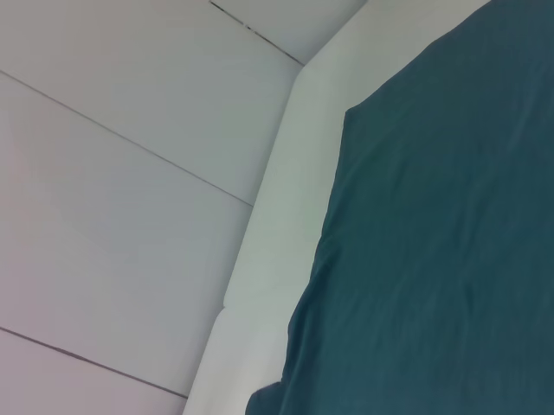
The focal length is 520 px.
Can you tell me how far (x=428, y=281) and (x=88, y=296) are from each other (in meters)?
0.58

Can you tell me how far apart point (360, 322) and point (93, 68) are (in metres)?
0.72

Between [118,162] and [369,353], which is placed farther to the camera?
[118,162]

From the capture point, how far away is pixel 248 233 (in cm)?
98.3

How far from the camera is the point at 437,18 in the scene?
28.21 inches

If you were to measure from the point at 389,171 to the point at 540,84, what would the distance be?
0.20m

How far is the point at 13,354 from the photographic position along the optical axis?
773mm

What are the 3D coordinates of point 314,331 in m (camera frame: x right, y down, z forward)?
(0.037, 0.139, 0.598)

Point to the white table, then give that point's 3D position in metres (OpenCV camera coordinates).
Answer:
(268, 225), at (-0.024, 0.027, 0.906)

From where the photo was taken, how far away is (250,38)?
46.17 inches

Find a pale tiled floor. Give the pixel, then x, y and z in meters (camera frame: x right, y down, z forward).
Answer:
(112, 216), at (-0.291, 0.012, 0.905)

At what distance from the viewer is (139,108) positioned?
0.99 meters

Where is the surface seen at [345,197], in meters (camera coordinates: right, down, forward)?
(0.084, -0.016, 0.690)

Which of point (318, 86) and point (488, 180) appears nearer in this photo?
point (488, 180)

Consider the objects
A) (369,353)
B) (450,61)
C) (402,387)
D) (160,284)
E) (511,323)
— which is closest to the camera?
(511,323)

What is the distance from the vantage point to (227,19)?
1.16 m

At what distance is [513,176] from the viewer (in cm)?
44.2

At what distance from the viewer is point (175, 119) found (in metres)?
1.02

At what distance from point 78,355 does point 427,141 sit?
0.61 metres
